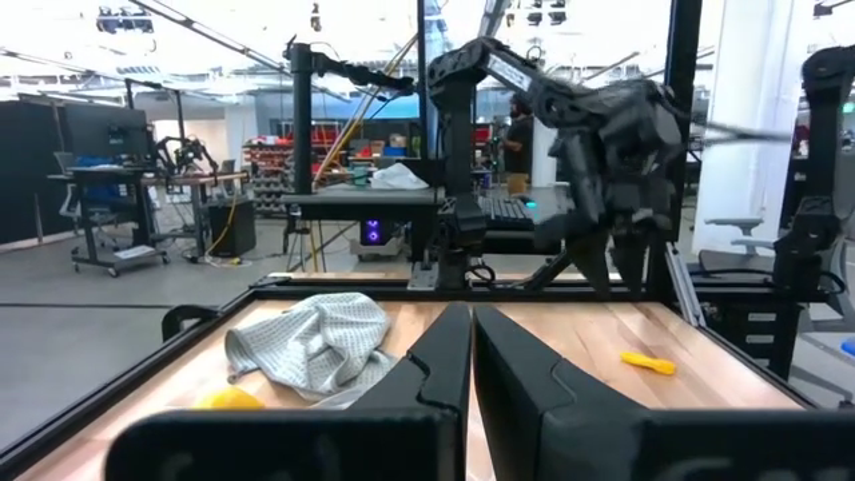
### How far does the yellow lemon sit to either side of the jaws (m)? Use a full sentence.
Taken left-right from the claw, the yellow lemon is located 0.206 m left.

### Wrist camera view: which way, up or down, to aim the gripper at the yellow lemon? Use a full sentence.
In the wrist camera frame, the gripper points at the yellow lemon by going down.

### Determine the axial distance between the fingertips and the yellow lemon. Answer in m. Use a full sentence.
In the pointing direction, the distance still to close between the jaws and the yellow lemon is 0.244 m.

